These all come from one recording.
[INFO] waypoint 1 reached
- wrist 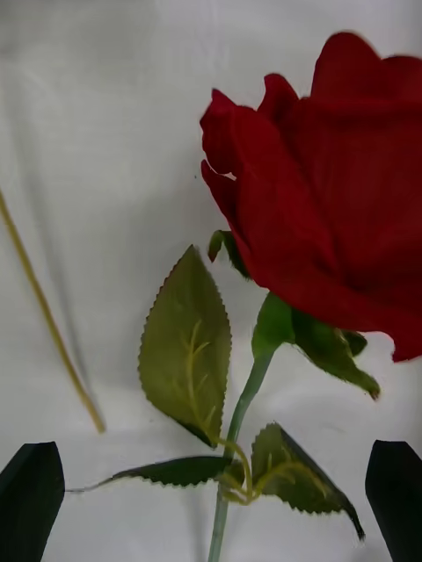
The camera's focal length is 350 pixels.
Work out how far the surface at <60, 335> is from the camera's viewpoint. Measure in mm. The depth of the surface at <60, 335> is 144 millimetres.
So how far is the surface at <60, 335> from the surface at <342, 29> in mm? The 3D distance between the surface at <60, 335> and the surface at <342, 29> comes to 154 millimetres.
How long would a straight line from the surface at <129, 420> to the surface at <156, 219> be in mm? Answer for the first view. The real-world distance between the surface at <129, 420> and the surface at <156, 219> is approximately 91 millimetres.
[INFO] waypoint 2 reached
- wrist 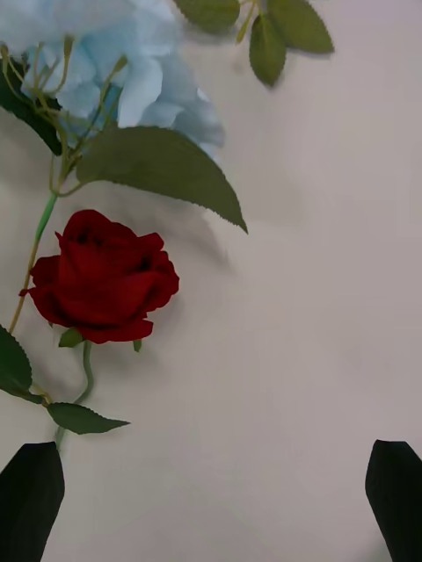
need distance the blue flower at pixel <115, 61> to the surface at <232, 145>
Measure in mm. Between the blue flower at pixel <115, 61> and the surface at <232, 145>, the distance is 107 millimetres.
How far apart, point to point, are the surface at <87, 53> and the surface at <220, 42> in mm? Between the surface at <87, 53> and the surface at <220, 42>, the distance is 119 millimetres.
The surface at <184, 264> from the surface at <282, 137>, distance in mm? The straight-line distance between the surface at <184, 264> and the surface at <282, 137> is 122 millimetres.
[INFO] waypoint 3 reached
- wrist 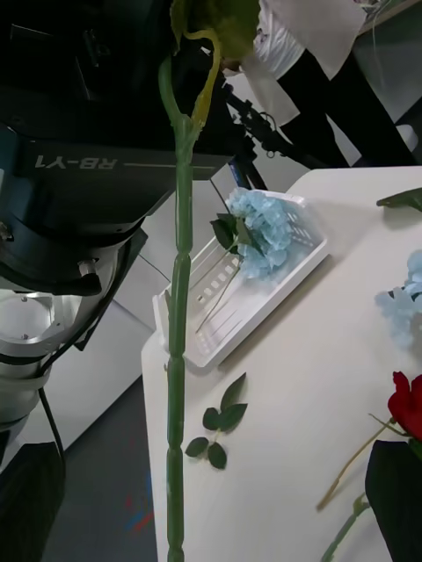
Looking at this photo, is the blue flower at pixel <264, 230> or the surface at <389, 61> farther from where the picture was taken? Measured from the camera, the farther of the blue flower at pixel <264, 230> and the surface at <389, 61> is the surface at <389, 61>.
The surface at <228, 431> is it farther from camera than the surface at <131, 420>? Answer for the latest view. No.
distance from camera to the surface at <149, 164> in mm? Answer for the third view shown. The distance between the lens and the surface at <149, 164> is 142 millimetres.
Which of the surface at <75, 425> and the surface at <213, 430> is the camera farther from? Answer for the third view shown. Between the surface at <213, 430> and the surface at <75, 425>, the one that lies farther from the camera is the surface at <75, 425>.
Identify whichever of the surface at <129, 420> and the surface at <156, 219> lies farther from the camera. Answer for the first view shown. Of the surface at <129, 420> and the surface at <156, 219>, the camera is farther from the surface at <129, 420>.
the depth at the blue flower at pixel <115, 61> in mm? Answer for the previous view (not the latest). The blue flower at pixel <115, 61> sits 175 millimetres from the camera.
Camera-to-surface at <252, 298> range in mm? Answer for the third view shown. In camera coordinates, the surface at <252, 298> has a depth of 724 millimetres.
